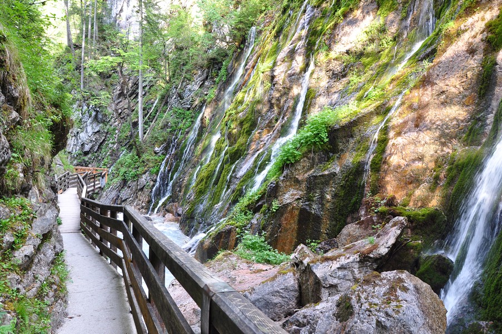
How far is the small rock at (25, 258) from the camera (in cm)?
374.1
